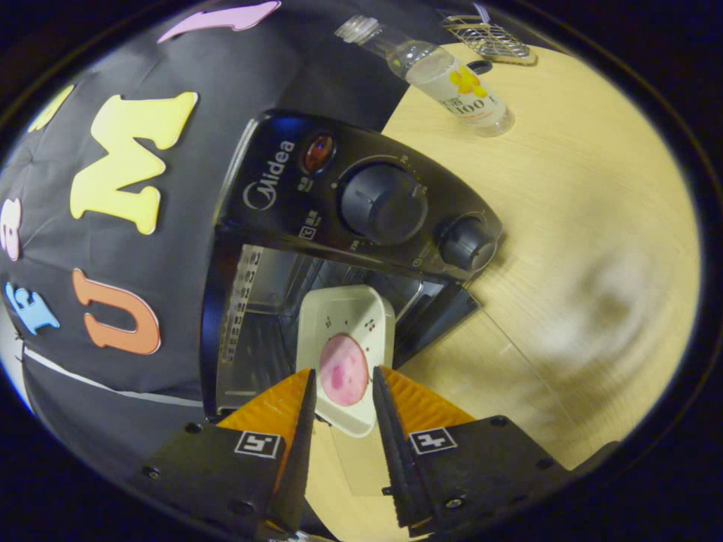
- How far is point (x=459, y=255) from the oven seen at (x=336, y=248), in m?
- 0.071 m
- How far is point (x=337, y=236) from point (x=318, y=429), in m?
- 0.434 m
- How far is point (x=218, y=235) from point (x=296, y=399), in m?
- 0.094 m
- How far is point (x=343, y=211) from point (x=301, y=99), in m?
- 0.428 m
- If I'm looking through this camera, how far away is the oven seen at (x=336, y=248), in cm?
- 10.5 cm
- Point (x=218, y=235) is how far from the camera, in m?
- 0.079 m
